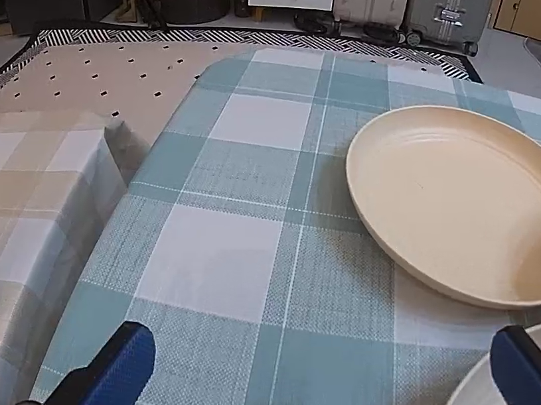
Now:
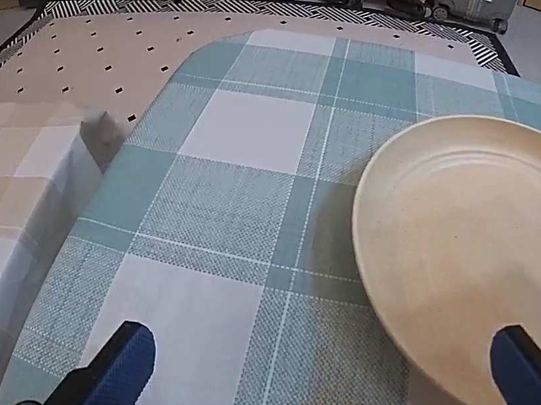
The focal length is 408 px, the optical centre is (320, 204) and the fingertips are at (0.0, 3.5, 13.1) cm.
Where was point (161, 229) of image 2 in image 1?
[201, 187]
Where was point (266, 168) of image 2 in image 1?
[277, 146]
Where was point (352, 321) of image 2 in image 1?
[350, 243]
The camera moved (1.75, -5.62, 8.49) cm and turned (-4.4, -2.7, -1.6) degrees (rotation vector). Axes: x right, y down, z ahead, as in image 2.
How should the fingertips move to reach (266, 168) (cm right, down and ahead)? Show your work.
In image 1: (277, 146)
Lens distortion: small
Without the rotation = (277, 146) rotated by (4.4, 2.7, 1.6) degrees = (298, 113)
Shift in y = 113 - 168 = -55 px
Pixels from centre = 113 - 204 = -91 px
Depth = (focal length * move down - pixels from centre * move ahead) / shift = (408 * (-5.62) - (-91) * 8.49) / (-55) = (-2292.96 - (-772.59)) / (-55) = -1520.37 / (-55) = 27.6 cm
Right of the camera = (x - centre x) * depth / focal length = (266 - 320) * 27.6 / 408 = -3.7 cm
Down from the camera = (y - centre y) * depth / focal length = (168 - 204) * 27.6 / 408 = -2.4 cm
Offset = (right, down, depth) - fingertips = (-3.7, -2.4, 27.6) - (0.0, 3.5, 13.1) = (-3.7, -5.9, 14.5) cm
Is that point where the fingertips would close? no
